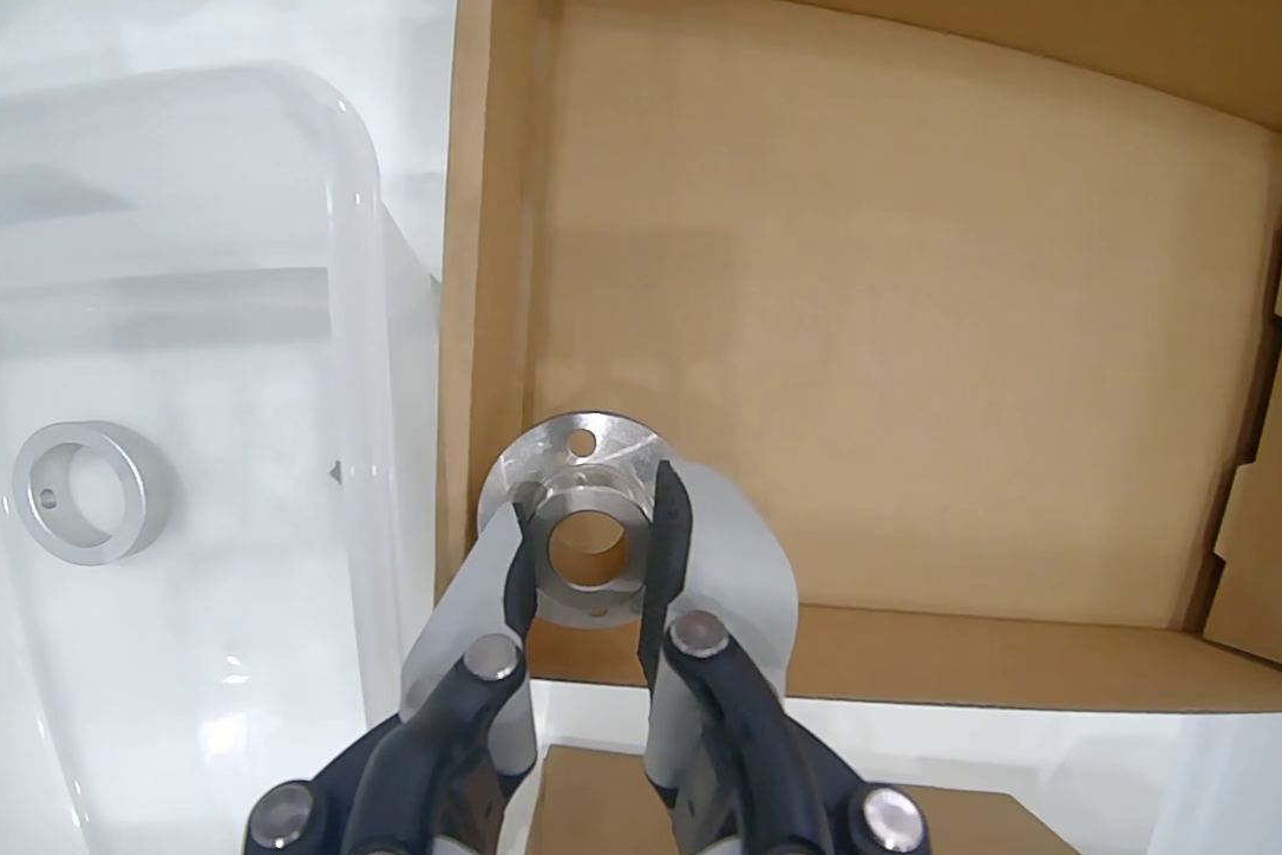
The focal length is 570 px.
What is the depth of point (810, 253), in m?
0.20
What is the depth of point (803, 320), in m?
0.20
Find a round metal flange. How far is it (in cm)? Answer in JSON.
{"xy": [574, 463], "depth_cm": 12.4}
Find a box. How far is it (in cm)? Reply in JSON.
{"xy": [915, 190], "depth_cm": 19.6}
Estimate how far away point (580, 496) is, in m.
0.12
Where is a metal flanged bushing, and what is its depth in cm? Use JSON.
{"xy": [48, 510], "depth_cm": 20.3}
